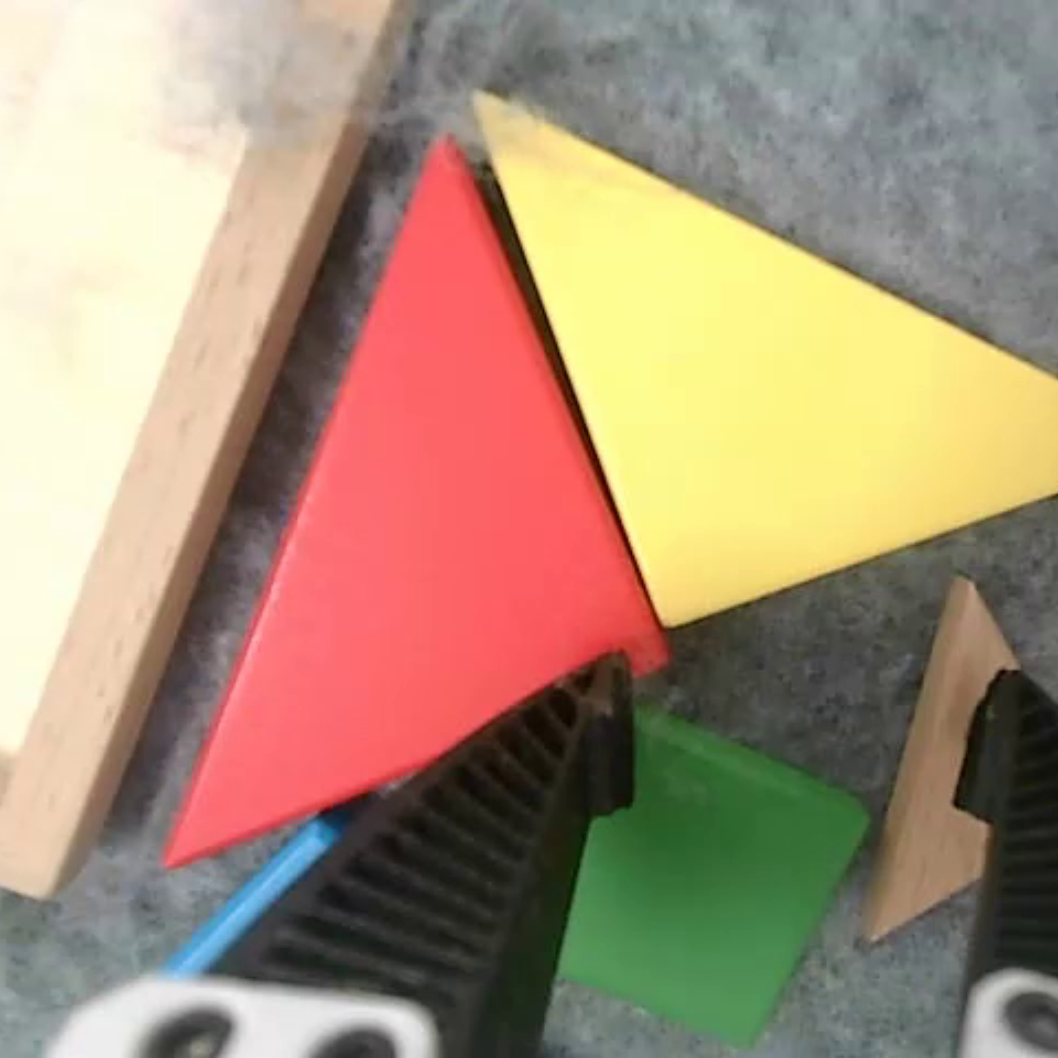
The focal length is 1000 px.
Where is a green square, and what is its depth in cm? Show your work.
Location: (697, 871)
Endpoints: (657, 1015), (760, 752)
Apparent size = sqrt((760 - 657)^2 + (1015 - 752)^2) = 282 px
Actual size ≈ 3.6 cm
Depth = focal length * actual size / apparent size = 1000 * 3.6 / 282 = 12.8 cm
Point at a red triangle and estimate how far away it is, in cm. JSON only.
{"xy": [422, 552], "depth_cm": 12.2}
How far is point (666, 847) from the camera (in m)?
0.13
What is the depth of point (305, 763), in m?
0.12
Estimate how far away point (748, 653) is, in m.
0.14
